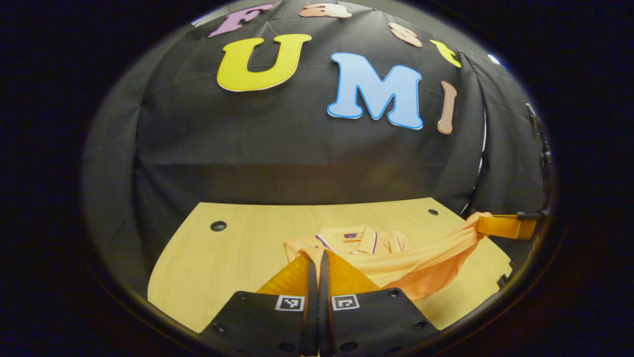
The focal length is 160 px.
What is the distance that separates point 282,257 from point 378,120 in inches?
23.26

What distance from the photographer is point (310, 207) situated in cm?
60.0

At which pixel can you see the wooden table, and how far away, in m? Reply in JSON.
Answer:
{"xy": [223, 263], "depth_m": 0.297}

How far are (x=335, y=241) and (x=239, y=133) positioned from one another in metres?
0.495

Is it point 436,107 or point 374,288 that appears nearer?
point 374,288

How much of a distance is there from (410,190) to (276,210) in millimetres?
604

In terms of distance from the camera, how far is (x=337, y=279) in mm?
94

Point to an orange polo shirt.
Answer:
[416,260]

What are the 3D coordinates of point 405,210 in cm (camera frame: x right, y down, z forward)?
(38.4, 13.5, 59.8)

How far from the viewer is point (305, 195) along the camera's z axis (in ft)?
1.948

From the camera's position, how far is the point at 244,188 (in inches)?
21.55

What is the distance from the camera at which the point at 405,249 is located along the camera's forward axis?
365 millimetres

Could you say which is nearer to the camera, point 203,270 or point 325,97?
point 203,270

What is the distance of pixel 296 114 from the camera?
0.475m

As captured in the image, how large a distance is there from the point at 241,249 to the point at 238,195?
0.265 meters

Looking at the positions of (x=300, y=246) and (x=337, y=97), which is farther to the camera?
(x=337, y=97)

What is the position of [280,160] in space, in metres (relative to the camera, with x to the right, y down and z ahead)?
(-0.125, -0.087, 0.524)

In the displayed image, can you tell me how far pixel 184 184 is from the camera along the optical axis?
1.634 feet

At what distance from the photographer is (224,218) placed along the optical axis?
0.472 m
